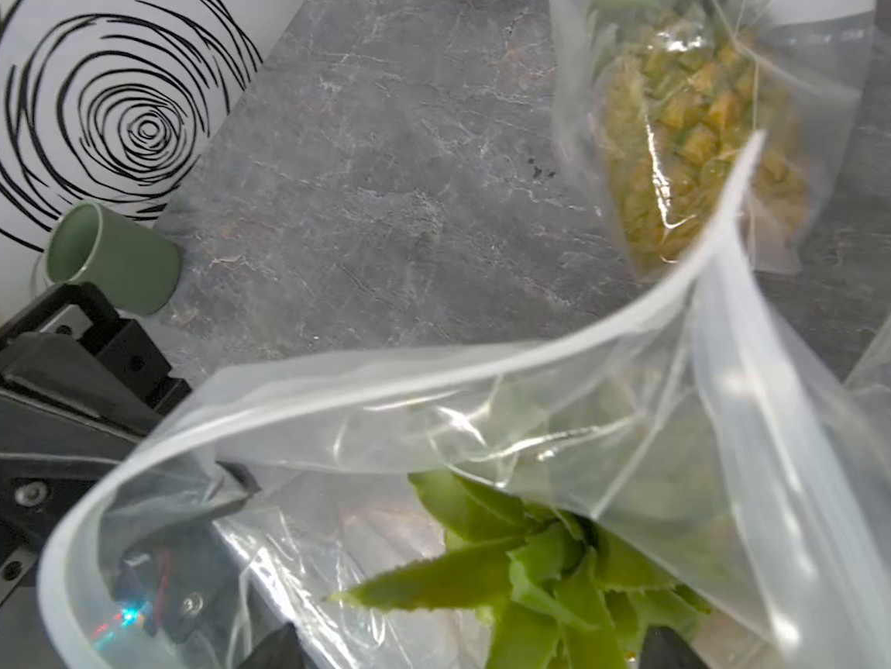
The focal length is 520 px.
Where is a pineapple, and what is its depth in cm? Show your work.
Position in the image: (691, 92)
Opposite edges: (602, 92), (758, 54)
Apparent size = √((758 - 602)² + (92 - 54)²) = 161 px
Real size ≈ 7.3 cm
Depth = focal length · real size / apparent size = 520 · 7.3 / 161 = 23.6 cm
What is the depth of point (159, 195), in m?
0.61
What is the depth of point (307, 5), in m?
0.53
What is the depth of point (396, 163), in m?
0.44
